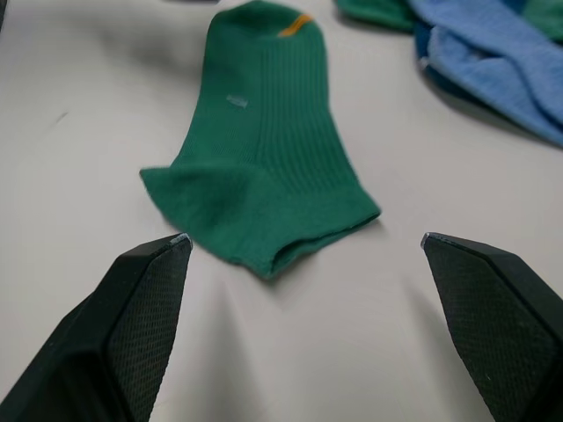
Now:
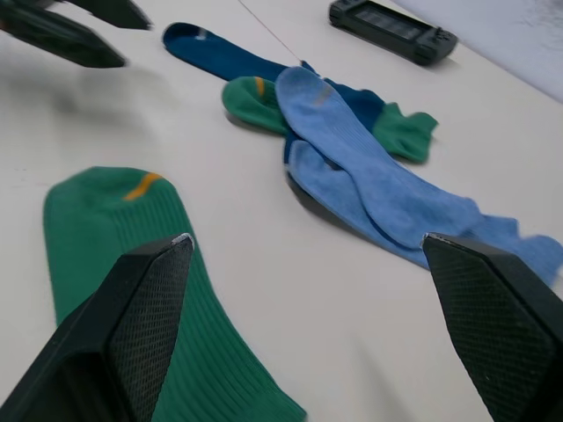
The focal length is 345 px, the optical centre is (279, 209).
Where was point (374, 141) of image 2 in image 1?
[531, 26]
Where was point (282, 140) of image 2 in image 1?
[408, 36]
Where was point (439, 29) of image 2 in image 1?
out of view
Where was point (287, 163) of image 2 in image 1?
[425, 55]
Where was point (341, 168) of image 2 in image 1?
[498, 55]
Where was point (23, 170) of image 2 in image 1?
[132, 83]
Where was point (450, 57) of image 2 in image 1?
out of view
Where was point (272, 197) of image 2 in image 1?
[408, 97]
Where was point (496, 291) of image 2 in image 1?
on the gripper
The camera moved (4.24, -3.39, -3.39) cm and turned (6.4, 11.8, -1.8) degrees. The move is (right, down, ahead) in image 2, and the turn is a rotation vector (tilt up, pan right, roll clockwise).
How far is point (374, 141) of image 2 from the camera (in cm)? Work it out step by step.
Same point in image 1: (531, 26)
Lens distortion: too large to triangulate
Estimated depth ≈ 33.0 cm
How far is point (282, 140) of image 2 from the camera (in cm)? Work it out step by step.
Same point in image 1: (408, 36)
Lens distortion: small
With the camera's turn undone = (408, 36) rotated by (-6.4, -11.8, 1.8) degrees = (332, 92)
Parallax in x = 332 − 282 = 50 px
Pixels from centre = 332 − 279 = 53 px
Depth = (focal length × move right − pixels from centre × move ahead) ÷ parallax = (345 × 4.24 − 53 × (-3.39)) ÷ 50 = (1462.8 − (-179.67)) ÷ 50 = 1642.47 ÷ 50 = 32.8 cm
